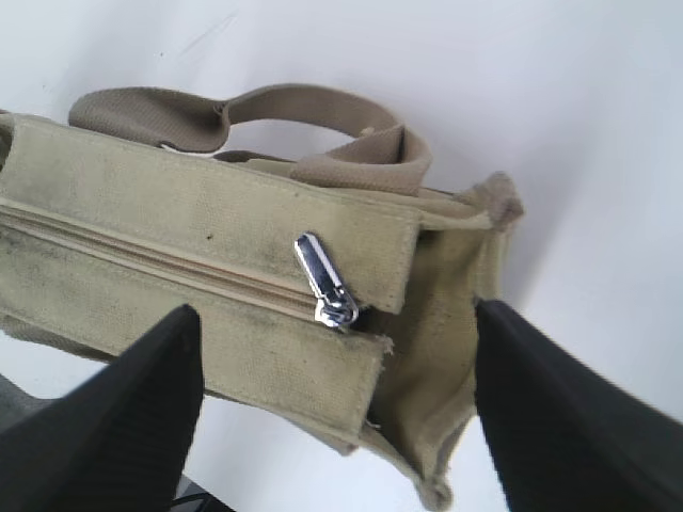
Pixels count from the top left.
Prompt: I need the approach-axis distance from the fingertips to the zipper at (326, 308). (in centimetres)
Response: Roughly 6.6 cm

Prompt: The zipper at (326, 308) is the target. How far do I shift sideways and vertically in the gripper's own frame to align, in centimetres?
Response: Left 0.4 cm; down 3.2 cm

